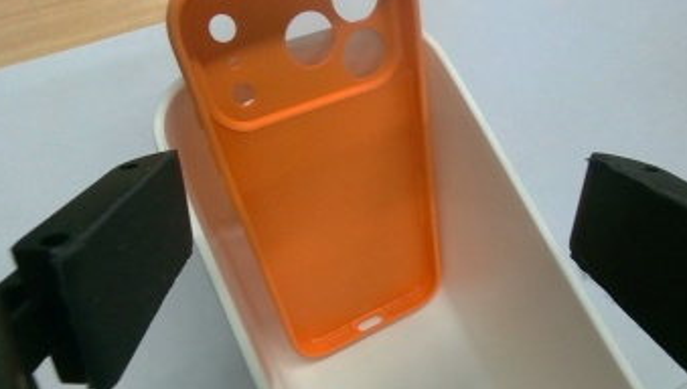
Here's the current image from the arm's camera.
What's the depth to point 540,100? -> About 26.4 cm from the camera.
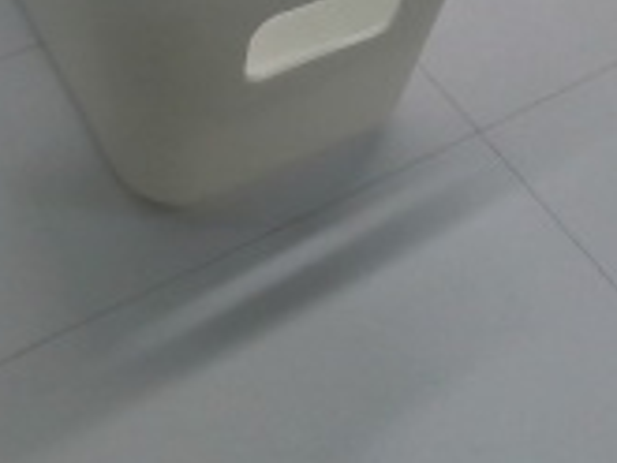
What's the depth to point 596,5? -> About 28.1 cm from the camera.
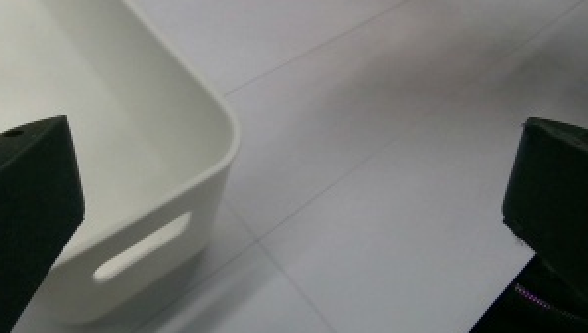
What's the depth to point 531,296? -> About 26.3 cm from the camera.
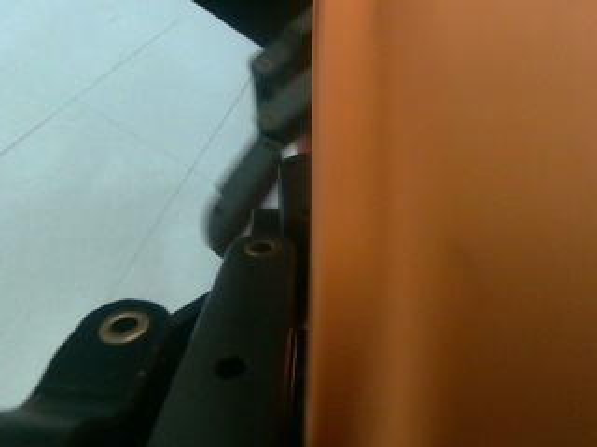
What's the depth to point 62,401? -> About 5.0 cm from the camera.
